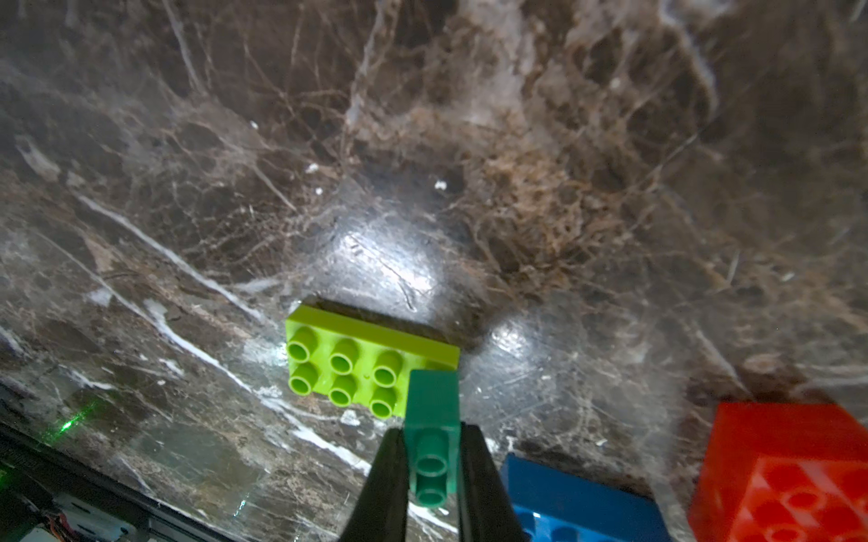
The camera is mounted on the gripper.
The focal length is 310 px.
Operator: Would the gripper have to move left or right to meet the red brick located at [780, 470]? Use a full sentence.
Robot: Relative to the end effector, the red brick located at [780, 470] falls on the right.
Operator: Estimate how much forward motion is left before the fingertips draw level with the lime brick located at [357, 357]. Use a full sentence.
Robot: Projected onto the approach axis, the distance from the fingertips to the lime brick located at [357, 357] comes to 0.022 meters.
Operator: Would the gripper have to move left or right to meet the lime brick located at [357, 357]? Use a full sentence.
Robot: To bring the tool in line with the lime brick located at [357, 357], nudge it left.
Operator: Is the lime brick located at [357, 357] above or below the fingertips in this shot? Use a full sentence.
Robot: The lime brick located at [357, 357] appears above the fingertips in the shot.
